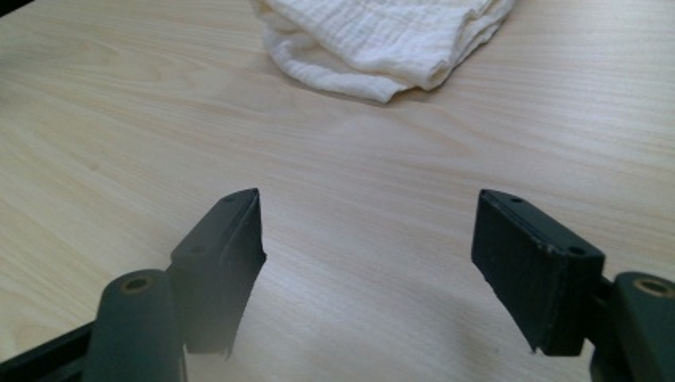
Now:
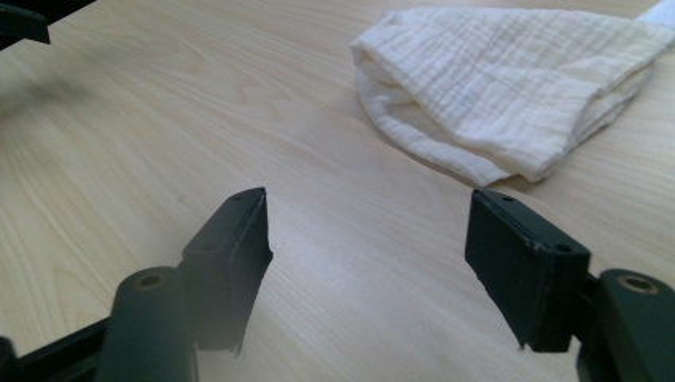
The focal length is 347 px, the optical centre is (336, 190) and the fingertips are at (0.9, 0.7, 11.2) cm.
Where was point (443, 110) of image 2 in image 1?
[340, 41]
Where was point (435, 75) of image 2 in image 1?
[329, 14]
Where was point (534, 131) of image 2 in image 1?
[423, 50]
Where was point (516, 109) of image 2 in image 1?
[407, 37]
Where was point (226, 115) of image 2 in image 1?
[140, 92]
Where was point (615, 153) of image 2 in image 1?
[494, 61]
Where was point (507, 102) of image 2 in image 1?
[398, 33]
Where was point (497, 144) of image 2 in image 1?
[390, 59]
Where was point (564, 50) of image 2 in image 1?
out of view
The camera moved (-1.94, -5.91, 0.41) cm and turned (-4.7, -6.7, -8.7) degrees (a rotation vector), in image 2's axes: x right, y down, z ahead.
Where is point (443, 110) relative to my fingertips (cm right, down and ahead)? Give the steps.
Same point in image 1: (340, 41)
Lens distortion: small
With the camera's turn undone = (340, 41) rotated by (4.7, 6.7, 8.7) degrees = (408, 10)
Shift in y = 10 - 110 = -100 px
Pixels from centre = 10 - 190 = -180 px
Depth = (focal length * move down - pixels from centre * move ahead) / shift = (347 * (-5.91) - (-180) * 0.41) / (-100) = (-2050.77 - (-73.8)) / (-100) = -1976.97 / (-100) = 19.8 cm
Right of the camera = (x - centre x) * depth / focal length = (443 - 336) * 19.8 / 347 = 6.1 cm
Down from the camera = (y - centre y) * depth / focal length = (110 - 190) * 19.8 / 347 = -4.6 cm
From the fingertips = (right, down, depth) - fingertips = (6.1, -4.6, 19.8) - (0.9, 0.7, 11.2) = (5.2, -5.3, 8.6) cm
Between the fingers? no
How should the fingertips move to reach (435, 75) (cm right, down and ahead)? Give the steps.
Same point in image 1: (329, 14)
Lens distortion: small
With the camera's turn undone = (329, 14) rotated by (4.7, 6.7, 8.7) degrees = (401, -21)
Shift in y = -21 - 75 = -96 px
Pixels from centre = -21 - 190 = -211 px
Depth = (focal length * move down - pixels from centre * move ahead) / shift = (347 * (-5.91) - (-211) * 0.41) / (-96) = (-2050.77 - (-86.51)) / (-96) = -1964.26 / (-96) = 20.5 cm
Right of the camera = (x - centre x) * depth / focal length = (435 - 336) * 20.5 / 347 = 5.8 cm
Down from the camera = (y - centre y) * depth / focal length = (75 - 190) * 20.5 / 347 = -6.8 cm
From the fingertips = (right, down, depth) - fingertips = (5.8, -6.8, 20.5) - (0.9, 0.7, 11.2) = (4.9, -7.5, 9.3) cm
Between the fingers? no
